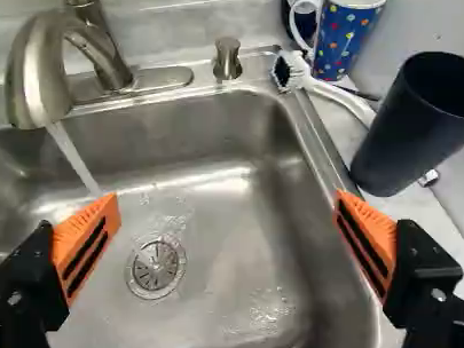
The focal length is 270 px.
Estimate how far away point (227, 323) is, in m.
0.452
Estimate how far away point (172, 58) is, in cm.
52.7
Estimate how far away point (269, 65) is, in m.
0.513
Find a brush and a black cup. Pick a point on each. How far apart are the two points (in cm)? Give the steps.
Brush: pixel (285, 69), depth ~ 44.0 cm
Black cup: pixel (425, 118), depth ~ 23.5 cm
Offset in the image plane ~ 11.8 cm
Depth offset = 44.0 - 23.5 = 20.5 cm
Straight-line distance = sqrt(offset in the image plane**2 + depth offset**2) = sqrt(11.8**2 + 20.5**2) = 23.7 cm
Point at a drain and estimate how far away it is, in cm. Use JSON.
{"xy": [156, 266], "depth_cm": 51.3}
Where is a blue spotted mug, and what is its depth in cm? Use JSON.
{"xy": [346, 30], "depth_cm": 39.2}
